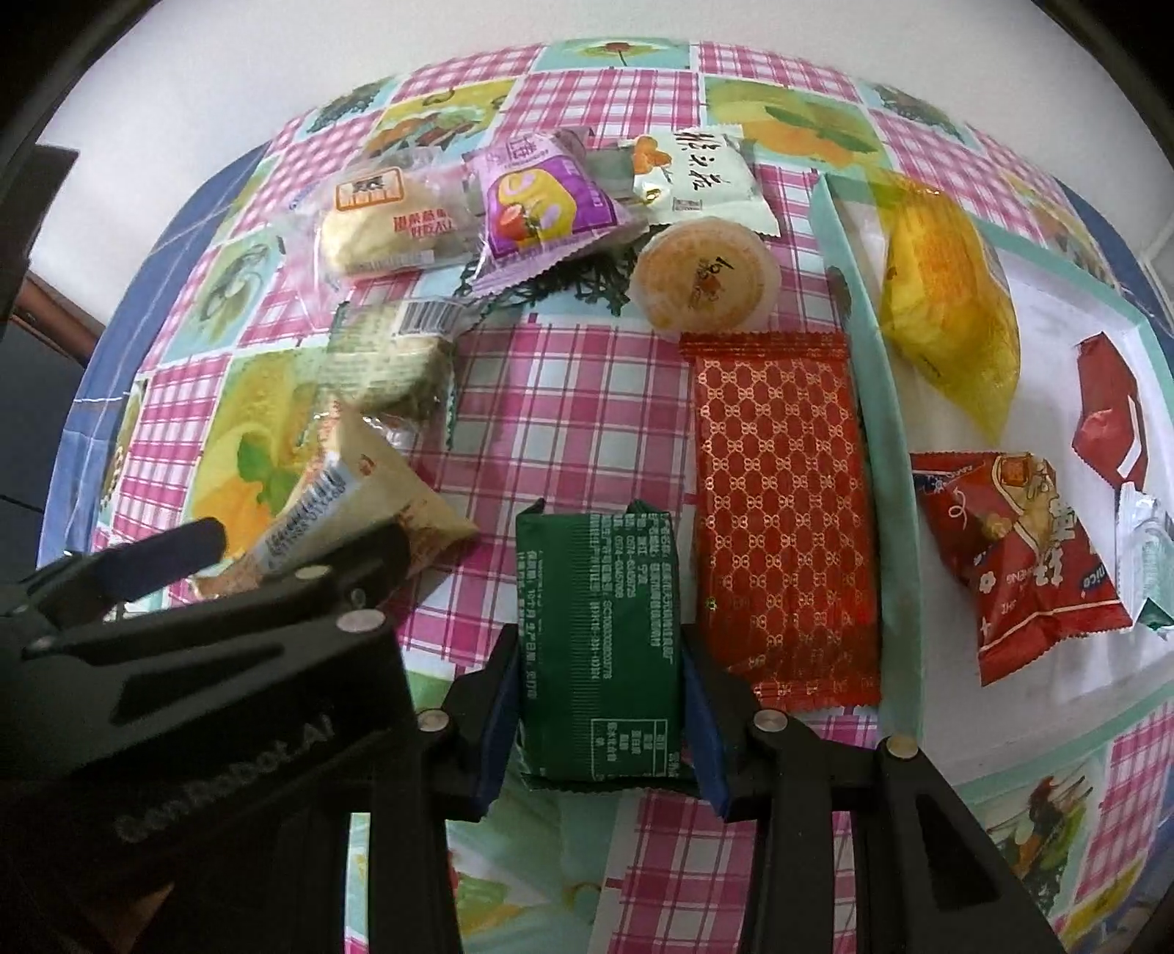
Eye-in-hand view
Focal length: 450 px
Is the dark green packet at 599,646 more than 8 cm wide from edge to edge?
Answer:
No.
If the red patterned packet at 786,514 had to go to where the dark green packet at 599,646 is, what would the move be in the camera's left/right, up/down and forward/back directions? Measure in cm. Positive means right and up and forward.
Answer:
-5.4, -3.1, -2.0
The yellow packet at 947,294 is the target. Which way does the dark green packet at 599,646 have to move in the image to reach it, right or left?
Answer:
right
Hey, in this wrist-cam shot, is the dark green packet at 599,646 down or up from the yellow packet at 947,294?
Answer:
down
